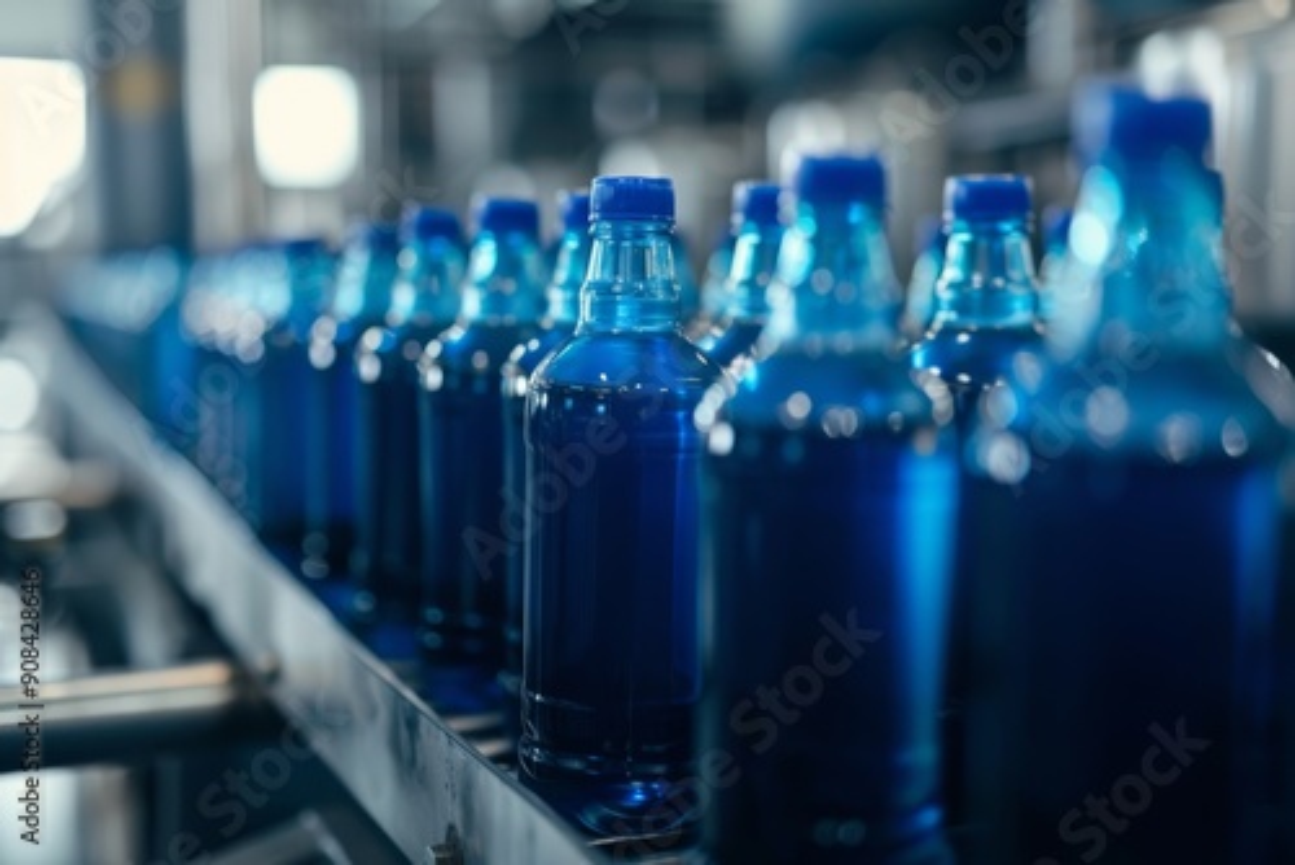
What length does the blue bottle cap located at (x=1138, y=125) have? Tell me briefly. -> Probably 3.0 centimeters.
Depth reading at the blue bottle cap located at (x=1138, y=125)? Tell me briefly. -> Its depth is about 50.6 centimeters.
